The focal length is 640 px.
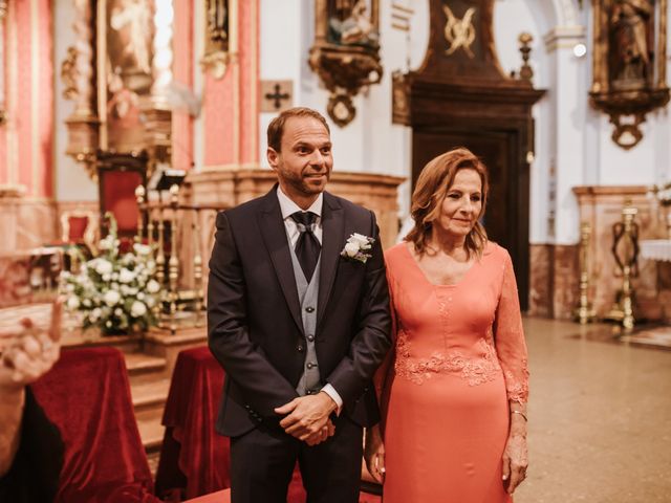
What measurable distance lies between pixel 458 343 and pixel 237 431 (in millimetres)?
727

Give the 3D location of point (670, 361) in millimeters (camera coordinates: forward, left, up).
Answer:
(6402, -3352, -1096)

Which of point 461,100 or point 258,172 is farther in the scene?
point 461,100

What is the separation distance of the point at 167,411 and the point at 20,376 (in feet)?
8.18

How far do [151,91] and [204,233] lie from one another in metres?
3.94

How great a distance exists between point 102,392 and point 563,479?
2.51 metres

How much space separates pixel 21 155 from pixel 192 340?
24.5ft

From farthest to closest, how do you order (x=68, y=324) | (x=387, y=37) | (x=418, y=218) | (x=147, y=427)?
(x=387, y=37)
(x=68, y=324)
(x=147, y=427)
(x=418, y=218)

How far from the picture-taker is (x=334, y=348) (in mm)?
1847

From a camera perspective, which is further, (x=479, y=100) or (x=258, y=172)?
(x=479, y=100)

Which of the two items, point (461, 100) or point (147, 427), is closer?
point (147, 427)

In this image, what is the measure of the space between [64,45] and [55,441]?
11204 mm

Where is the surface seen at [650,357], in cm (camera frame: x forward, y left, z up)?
(655, -323, -109)

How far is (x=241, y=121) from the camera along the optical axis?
718 cm

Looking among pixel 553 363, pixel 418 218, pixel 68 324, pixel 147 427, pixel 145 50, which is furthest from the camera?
pixel 145 50

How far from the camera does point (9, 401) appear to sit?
110 cm

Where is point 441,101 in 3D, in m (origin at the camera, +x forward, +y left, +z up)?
(9.27, -1.54, 2.18)

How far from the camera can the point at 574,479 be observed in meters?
3.52

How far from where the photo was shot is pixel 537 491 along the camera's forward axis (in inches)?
133

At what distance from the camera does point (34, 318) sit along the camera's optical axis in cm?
118

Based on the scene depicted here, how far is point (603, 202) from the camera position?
8.95 meters

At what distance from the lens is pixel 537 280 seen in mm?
9531

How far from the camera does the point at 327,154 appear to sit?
185 cm
